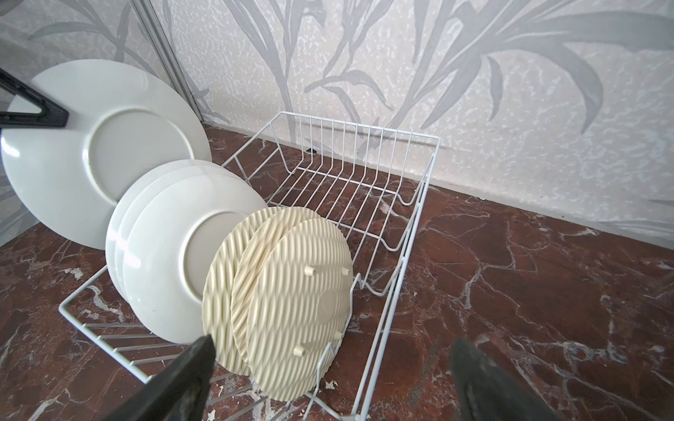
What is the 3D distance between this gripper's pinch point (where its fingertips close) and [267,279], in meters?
0.127

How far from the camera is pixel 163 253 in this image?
248 mm

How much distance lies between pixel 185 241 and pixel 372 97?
42.7 cm

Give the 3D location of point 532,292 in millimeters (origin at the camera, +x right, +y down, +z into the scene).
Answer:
(297, 110, 346)

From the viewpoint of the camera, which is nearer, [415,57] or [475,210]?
[415,57]

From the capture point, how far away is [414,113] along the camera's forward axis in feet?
1.569

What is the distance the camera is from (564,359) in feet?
0.956

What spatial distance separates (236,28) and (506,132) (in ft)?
1.976

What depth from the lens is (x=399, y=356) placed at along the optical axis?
1.005ft

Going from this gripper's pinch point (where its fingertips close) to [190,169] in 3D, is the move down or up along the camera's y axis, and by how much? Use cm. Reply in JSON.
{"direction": "up", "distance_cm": 10.1}

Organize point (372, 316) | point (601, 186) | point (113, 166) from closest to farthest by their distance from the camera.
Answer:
1. point (113, 166)
2. point (372, 316)
3. point (601, 186)

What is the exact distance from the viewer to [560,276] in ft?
1.176

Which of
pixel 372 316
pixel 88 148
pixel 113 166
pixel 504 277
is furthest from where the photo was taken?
pixel 504 277

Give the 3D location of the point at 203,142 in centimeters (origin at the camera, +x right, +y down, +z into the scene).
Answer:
(-17.9, -9.2, 33.5)

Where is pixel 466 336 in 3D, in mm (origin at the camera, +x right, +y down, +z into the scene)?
(183, 154, 315)

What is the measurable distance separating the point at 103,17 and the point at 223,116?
31.9 centimetres

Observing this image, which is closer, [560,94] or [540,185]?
[560,94]

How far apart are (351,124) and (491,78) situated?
0.850 ft

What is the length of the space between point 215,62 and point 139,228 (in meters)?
0.564

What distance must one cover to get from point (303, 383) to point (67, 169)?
11.75 inches

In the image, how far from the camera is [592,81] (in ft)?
1.099

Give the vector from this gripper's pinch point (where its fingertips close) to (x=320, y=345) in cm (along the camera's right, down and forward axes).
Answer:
(-1.0, 8.4, 16.2)

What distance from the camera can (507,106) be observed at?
39.8 cm

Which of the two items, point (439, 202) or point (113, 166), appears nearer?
point (113, 166)

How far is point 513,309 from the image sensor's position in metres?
0.333

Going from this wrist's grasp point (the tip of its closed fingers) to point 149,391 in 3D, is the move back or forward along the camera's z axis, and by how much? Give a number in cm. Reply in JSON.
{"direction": "back", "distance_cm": 2.8}

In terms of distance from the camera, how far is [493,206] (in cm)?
45.4
